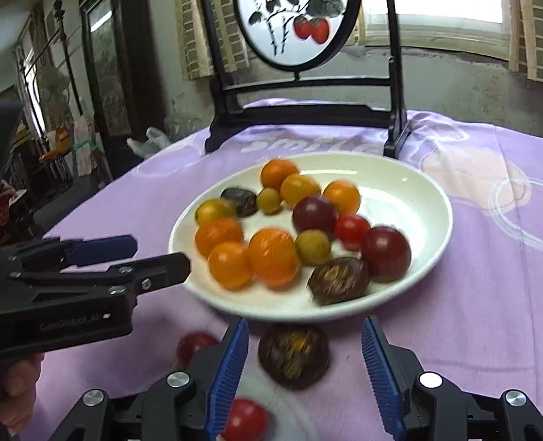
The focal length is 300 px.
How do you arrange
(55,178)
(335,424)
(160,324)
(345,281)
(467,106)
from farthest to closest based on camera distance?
(55,178) → (467,106) → (160,324) → (345,281) → (335,424)

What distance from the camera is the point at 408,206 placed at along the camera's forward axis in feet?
0.892

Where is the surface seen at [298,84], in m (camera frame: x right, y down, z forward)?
(0.040, -0.232, 0.472)

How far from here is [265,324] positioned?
0.674ft

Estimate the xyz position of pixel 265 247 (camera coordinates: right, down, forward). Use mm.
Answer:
(-4, 19, 208)

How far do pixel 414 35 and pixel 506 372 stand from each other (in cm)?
104.3

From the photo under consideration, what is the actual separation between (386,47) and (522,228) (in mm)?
903

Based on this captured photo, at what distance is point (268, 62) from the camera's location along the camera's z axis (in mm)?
502

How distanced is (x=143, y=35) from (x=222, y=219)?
1574 millimetres

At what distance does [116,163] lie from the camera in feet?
5.705

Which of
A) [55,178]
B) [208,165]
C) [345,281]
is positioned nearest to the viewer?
[345,281]

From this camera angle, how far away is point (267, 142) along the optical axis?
515mm

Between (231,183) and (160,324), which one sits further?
(231,183)

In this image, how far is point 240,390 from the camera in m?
0.167

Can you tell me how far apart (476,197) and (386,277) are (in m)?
0.182

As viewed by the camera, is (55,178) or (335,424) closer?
(335,424)

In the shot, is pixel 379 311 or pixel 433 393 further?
pixel 379 311

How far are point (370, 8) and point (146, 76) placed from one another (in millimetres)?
1155

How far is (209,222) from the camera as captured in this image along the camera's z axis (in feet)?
0.908

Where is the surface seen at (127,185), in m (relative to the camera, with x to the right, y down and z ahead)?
(-0.255, -0.065, 0.483)

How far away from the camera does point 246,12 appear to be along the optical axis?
0.473m

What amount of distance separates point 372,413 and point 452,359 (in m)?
0.063

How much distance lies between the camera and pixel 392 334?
0.582 ft
